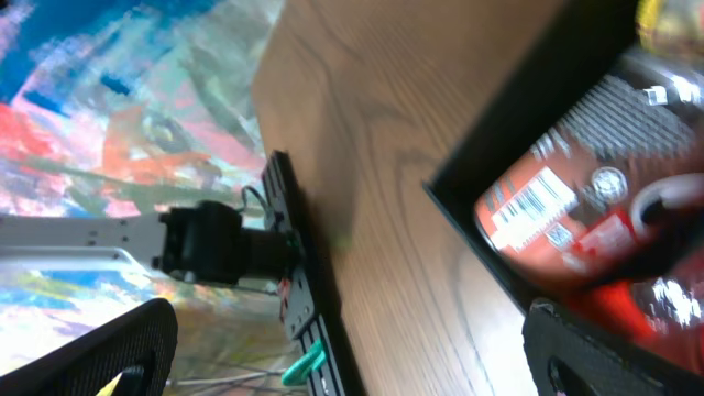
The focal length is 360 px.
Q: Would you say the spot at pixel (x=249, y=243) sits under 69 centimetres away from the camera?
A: yep
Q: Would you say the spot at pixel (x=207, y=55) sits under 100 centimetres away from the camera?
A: yep
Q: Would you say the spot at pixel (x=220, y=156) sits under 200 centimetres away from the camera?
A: yep
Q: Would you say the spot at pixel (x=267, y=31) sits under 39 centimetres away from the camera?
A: nope
